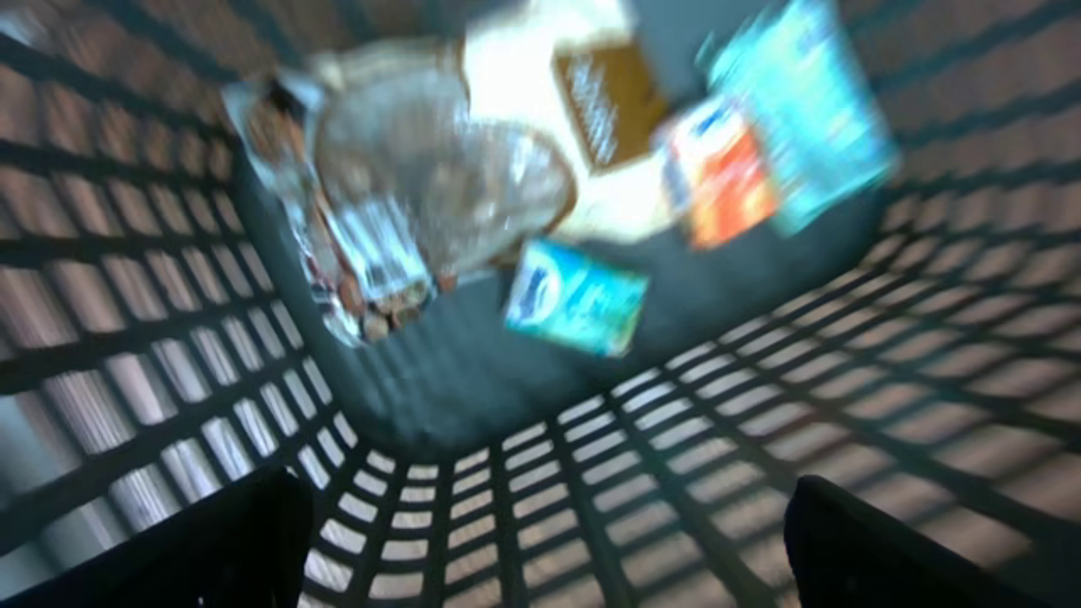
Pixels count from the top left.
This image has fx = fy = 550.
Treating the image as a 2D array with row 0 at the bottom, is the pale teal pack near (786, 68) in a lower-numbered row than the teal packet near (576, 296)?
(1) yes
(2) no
2
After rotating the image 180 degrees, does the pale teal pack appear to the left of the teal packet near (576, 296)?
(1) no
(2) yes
2
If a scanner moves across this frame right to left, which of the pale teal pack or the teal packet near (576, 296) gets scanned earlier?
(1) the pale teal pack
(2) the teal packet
1
